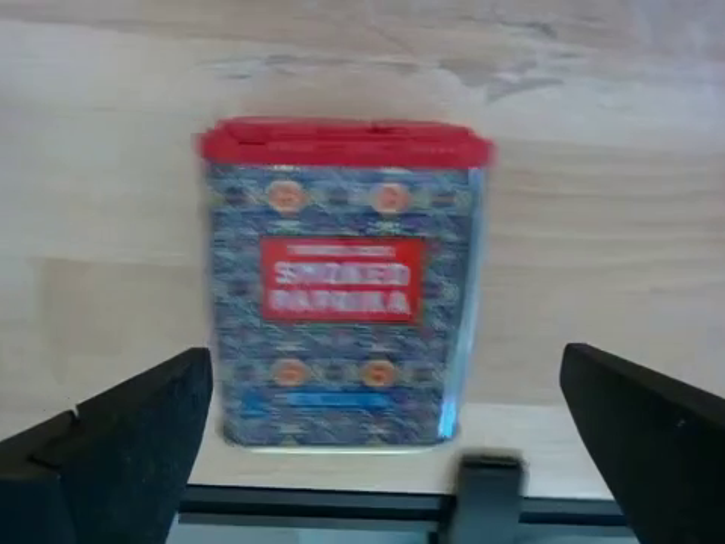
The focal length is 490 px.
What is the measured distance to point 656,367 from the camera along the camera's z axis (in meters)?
0.18

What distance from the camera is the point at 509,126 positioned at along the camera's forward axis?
0.15 metres

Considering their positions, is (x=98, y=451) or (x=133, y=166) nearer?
(x=98, y=451)

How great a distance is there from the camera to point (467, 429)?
0.18 m

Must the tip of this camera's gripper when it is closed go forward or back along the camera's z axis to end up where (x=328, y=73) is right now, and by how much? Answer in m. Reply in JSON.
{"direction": "forward", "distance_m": 0.030}

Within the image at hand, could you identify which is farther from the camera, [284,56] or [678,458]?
[284,56]

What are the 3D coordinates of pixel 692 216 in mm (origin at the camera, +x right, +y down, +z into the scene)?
(106, -18, 161)

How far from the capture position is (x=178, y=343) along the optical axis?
16.5 centimetres

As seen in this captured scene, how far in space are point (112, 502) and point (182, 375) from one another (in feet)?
0.08

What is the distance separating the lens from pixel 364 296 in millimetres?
115

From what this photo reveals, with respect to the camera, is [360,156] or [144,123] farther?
[144,123]

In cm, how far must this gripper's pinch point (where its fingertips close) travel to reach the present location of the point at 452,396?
2.6

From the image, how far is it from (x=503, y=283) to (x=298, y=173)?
0.09 metres

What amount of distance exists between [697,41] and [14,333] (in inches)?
9.13

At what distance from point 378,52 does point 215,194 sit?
0.220 feet

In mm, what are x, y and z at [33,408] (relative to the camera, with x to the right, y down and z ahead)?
(-119, 50, 170)

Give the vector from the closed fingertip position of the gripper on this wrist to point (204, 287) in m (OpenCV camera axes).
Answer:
(-0.057, -0.015, 0.049)

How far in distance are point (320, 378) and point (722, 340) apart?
0.15 m

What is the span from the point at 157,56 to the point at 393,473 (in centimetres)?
16.4

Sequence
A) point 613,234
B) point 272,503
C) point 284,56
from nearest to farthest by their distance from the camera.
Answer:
point 284,56 → point 613,234 → point 272,503

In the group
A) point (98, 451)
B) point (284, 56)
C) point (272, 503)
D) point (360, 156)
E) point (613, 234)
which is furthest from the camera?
point (272, 503)

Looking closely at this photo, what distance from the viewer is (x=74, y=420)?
0.07 meters

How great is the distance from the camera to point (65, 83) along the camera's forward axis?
13.6 centimetres

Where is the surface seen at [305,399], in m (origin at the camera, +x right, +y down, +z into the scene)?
(-0.014, 0.032, 0.121)

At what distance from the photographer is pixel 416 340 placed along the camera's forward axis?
0.12 m

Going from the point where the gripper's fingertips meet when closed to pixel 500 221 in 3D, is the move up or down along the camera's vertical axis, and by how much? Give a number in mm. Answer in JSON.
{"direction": "up", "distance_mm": 36}

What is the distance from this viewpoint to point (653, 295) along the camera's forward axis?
169 mm
